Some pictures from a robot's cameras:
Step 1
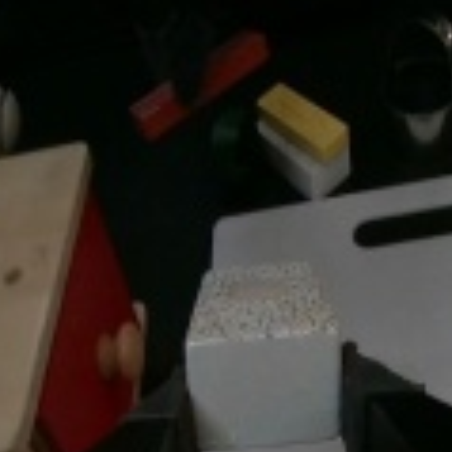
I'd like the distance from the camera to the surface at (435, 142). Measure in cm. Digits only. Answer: 40.7
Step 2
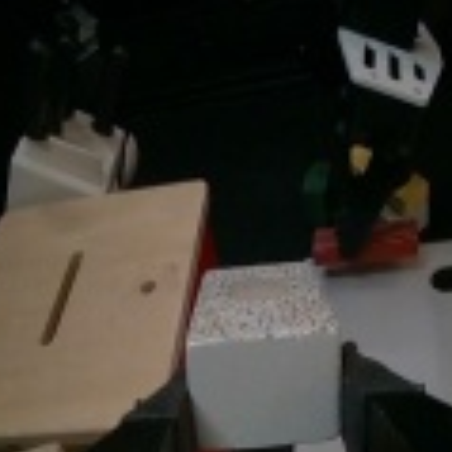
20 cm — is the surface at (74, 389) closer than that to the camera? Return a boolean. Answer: false
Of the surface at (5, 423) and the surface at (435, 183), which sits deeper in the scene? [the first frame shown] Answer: surface at (435, 183)
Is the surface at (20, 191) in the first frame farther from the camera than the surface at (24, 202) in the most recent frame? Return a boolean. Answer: false
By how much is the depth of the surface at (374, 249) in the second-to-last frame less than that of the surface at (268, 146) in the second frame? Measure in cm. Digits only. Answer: 18.1
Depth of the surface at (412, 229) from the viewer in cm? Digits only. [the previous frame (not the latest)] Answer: 36.8
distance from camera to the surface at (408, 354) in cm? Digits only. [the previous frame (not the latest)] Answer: 31.4
